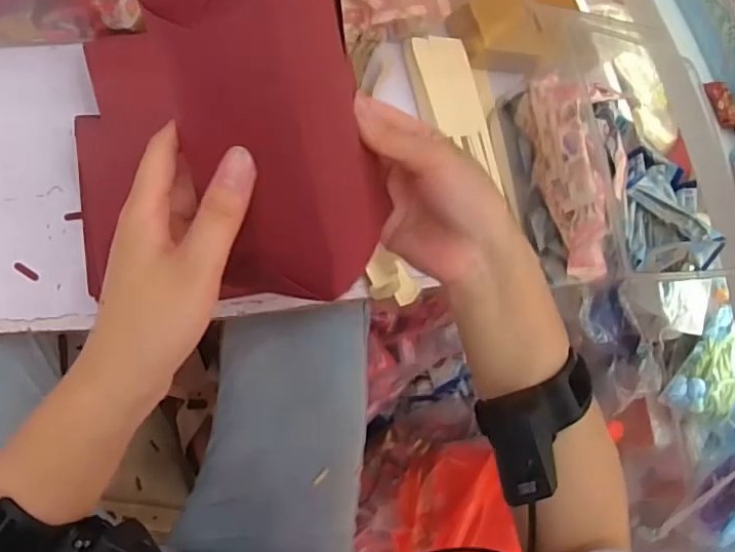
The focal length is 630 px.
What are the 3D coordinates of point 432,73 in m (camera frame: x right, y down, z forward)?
(0.075, -0.202, 0.625)

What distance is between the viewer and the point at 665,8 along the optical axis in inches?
28.51

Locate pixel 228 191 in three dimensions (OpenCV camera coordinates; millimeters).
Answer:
(-61, -37, 271)

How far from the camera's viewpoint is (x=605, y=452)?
379 millimetres

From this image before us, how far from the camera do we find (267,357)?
22.39 inches

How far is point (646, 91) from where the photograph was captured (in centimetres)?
81.9

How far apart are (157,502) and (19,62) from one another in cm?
64.8

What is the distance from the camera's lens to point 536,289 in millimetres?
361

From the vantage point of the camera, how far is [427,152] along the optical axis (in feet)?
1.15

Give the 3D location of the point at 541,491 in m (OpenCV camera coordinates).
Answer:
(0.109, 0.123, 0.345)

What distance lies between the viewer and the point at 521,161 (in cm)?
67.0

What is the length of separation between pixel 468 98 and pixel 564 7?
243mm

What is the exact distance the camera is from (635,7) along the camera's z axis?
30.12 inches

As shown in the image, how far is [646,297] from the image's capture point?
0.89m
